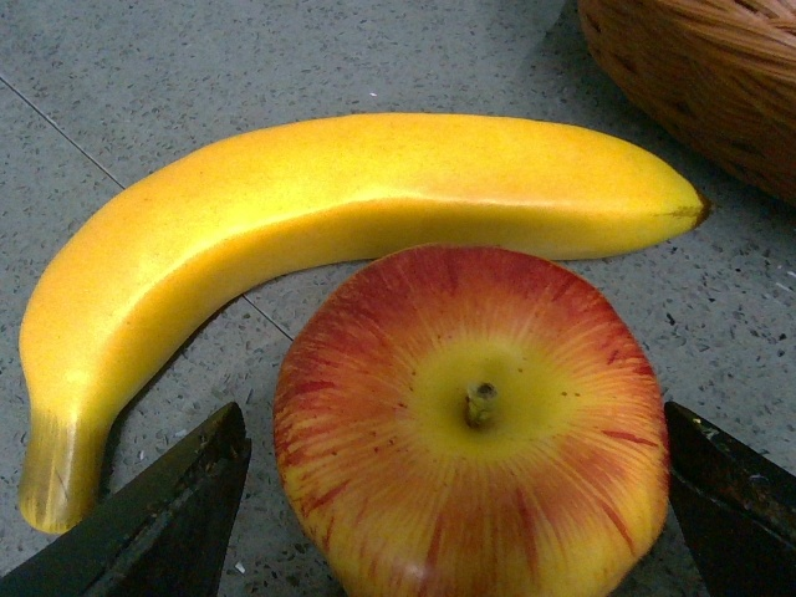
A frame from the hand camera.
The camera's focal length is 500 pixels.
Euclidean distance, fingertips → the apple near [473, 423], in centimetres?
2.7 cm
